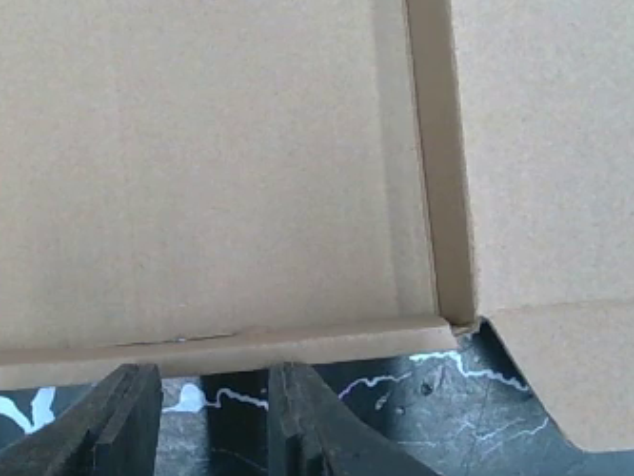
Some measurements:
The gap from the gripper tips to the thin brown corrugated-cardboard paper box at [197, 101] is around 7.0 cm.
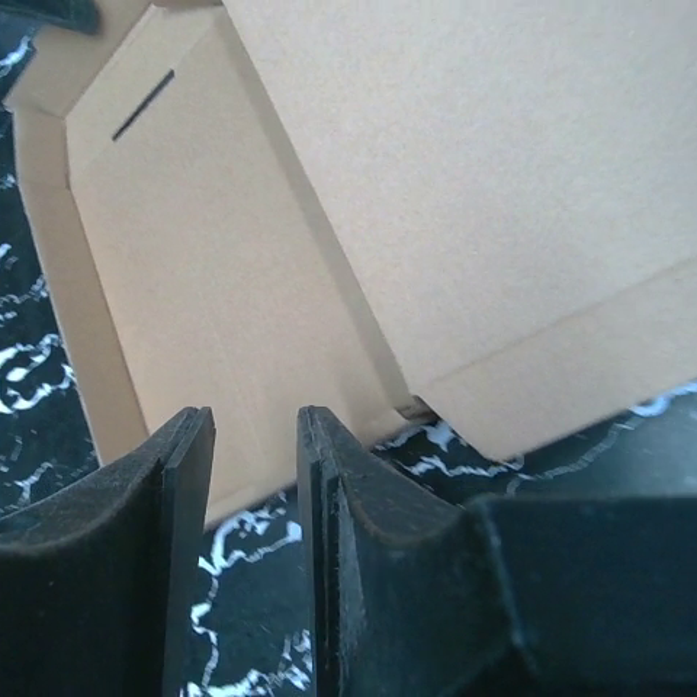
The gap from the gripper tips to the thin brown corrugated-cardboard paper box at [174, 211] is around 15.9 cm.
